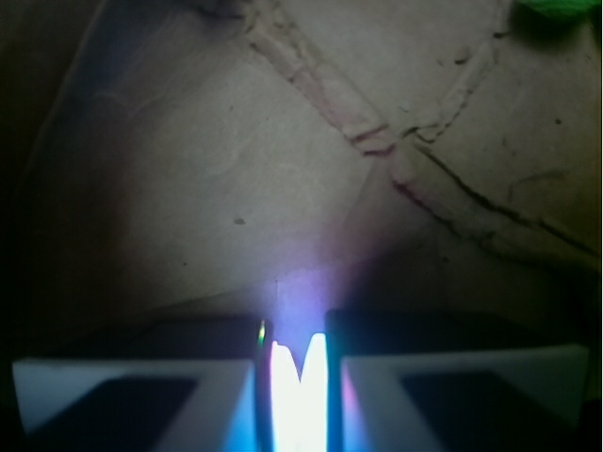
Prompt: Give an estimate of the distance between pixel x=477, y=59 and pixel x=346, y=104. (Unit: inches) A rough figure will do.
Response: 1 in

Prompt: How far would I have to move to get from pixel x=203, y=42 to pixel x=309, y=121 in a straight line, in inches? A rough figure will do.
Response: 1 in

